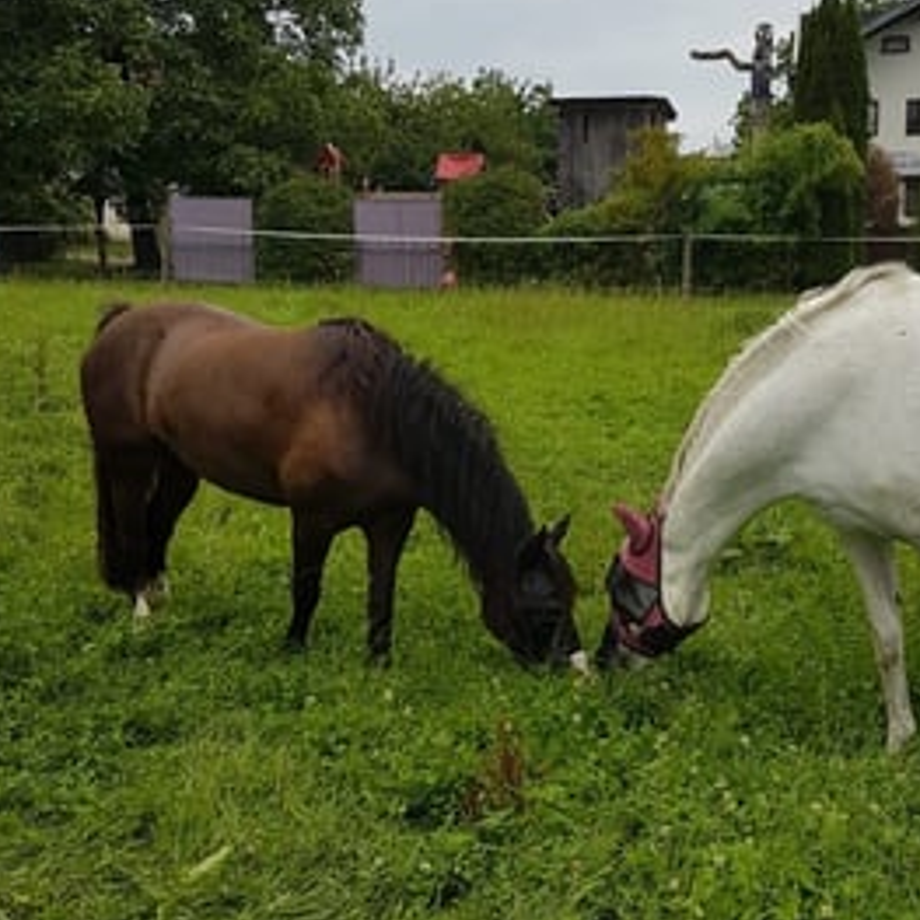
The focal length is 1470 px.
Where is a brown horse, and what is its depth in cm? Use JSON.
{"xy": [313, 463], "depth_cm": 492.7}
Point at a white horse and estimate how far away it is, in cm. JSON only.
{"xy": [900, 463], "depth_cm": 440.8}
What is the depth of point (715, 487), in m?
4.543
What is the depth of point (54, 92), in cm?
512.0
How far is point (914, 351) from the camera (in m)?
4.430
